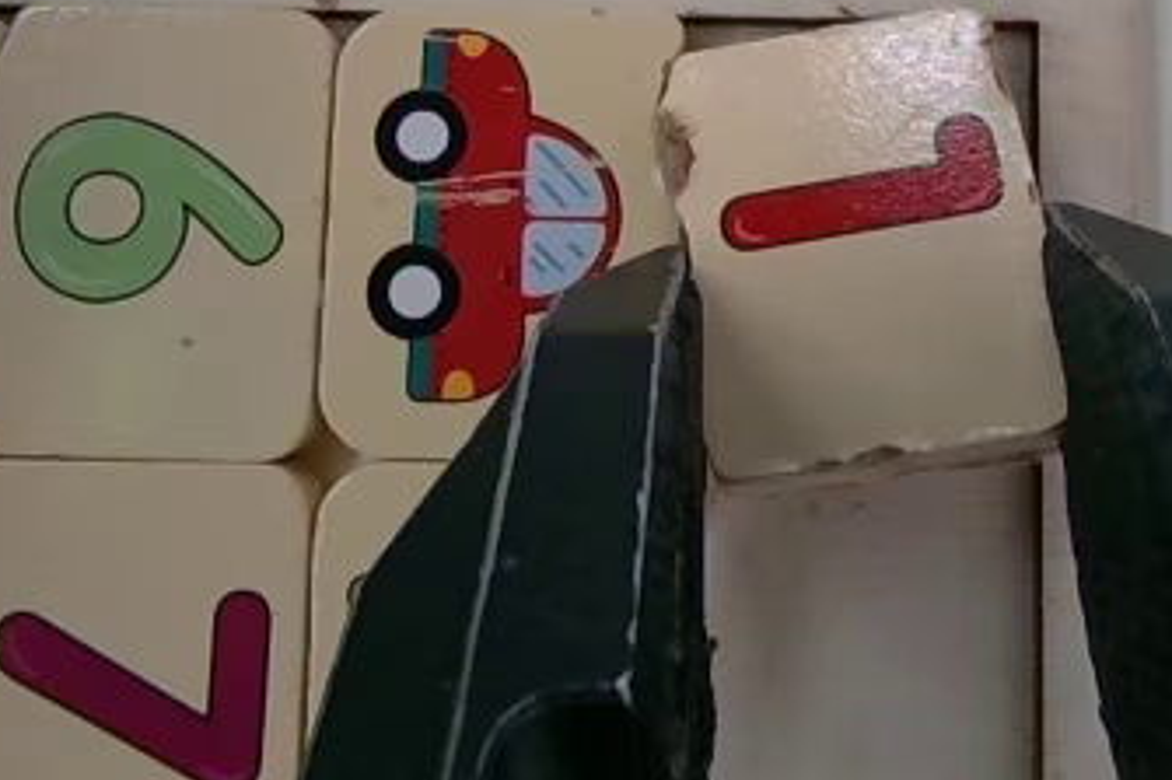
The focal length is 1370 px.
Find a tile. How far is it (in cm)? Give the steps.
Position in the image: (145, 309)
Edges: (133, 456), (154, 12)
Size in the image = √((154 − 133)² + (456 − 12)²) = 444 px
True size ≈ 3.6 cm
Depth = focal length × true size / size in the image = 1370 × 3.6 / 444 = 11.1 cm
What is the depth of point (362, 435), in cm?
10.5
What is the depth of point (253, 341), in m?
0.107
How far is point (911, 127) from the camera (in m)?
0.101
